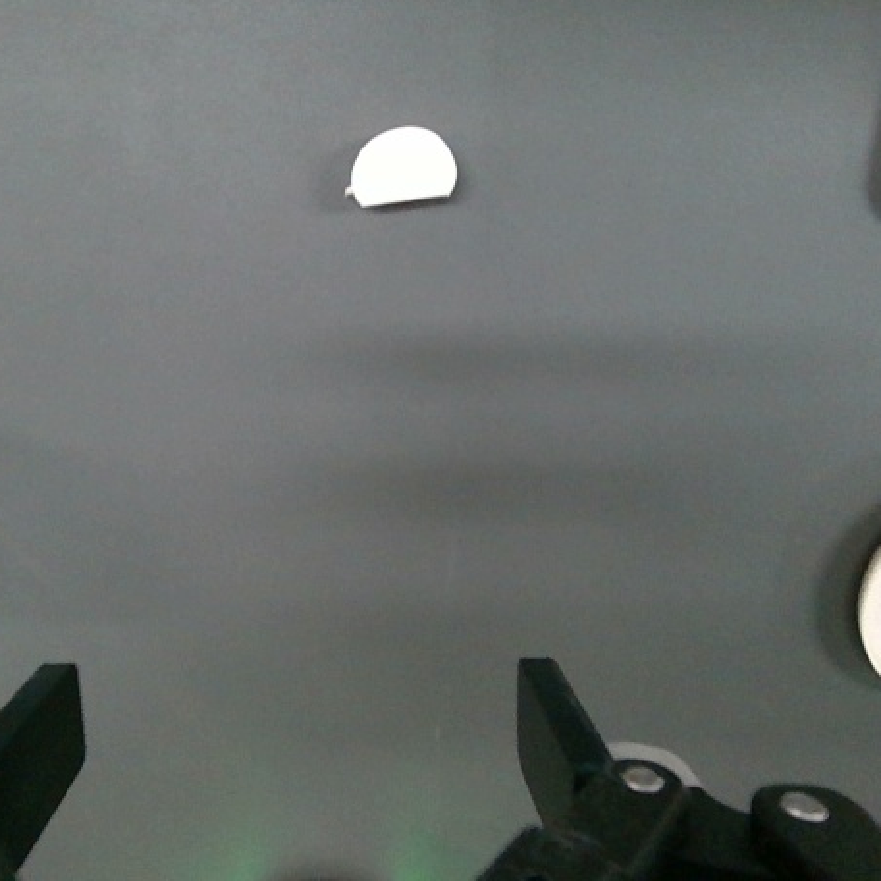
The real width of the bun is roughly 64 mm.
